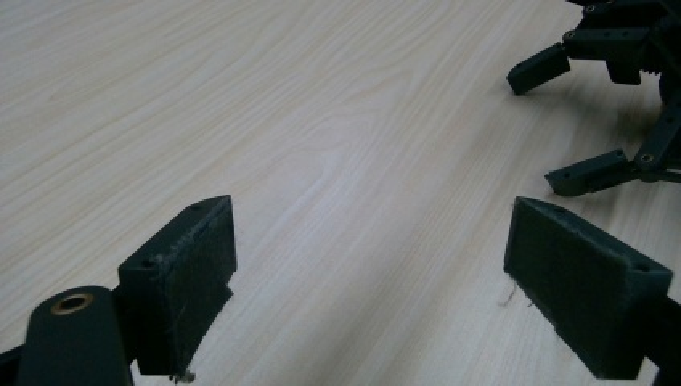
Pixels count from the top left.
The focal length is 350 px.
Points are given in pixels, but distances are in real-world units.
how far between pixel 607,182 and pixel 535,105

~3.9 in

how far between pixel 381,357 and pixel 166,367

~4.7 in

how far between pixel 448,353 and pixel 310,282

~3.0 in

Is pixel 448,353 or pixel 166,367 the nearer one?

pixel 166,367

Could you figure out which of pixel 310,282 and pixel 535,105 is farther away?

pixel 535,105

